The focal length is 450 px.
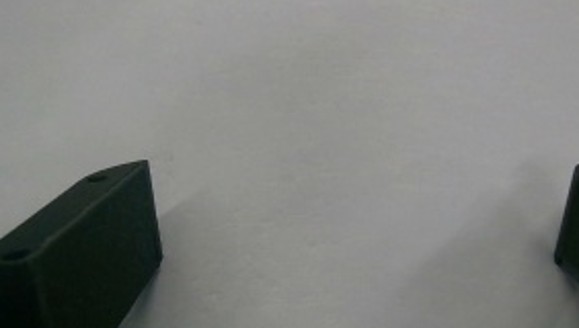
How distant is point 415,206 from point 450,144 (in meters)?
0.020

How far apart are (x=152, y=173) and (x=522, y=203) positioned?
89 millimetres

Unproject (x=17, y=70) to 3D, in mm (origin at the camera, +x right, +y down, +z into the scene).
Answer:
(-73, -25, 129)

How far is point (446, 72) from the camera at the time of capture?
4.80 inches

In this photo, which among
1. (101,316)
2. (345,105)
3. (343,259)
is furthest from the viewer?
(345,105)

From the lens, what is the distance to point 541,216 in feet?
0.329

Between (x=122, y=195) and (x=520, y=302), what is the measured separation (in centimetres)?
8.4

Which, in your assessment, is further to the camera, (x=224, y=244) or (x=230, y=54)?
(x=230, y=54)

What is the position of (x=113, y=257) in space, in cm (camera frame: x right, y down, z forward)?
(-2.9, 1.6, 7.7)

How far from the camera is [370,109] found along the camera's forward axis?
11.7cm

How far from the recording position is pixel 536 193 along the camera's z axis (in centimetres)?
10.3

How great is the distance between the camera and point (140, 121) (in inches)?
4.69

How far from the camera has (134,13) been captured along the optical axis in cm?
13.8

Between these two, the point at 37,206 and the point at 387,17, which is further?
the point at 387,17

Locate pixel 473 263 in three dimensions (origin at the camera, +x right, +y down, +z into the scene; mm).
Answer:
(41, 22, 96)

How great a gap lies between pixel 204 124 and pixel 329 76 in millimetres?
36

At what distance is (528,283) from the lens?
93 millimetres

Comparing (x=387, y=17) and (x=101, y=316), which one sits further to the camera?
(x=387, y=17)

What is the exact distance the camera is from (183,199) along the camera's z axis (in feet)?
0.353

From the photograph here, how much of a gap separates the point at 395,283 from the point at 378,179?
2.6 centimetres

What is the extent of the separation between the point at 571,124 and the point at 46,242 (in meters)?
0.120

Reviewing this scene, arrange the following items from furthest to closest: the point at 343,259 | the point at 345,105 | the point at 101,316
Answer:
the point at 345,105 → the point at 343,259 → the point at 101,316

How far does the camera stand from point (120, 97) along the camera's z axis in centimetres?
12.3
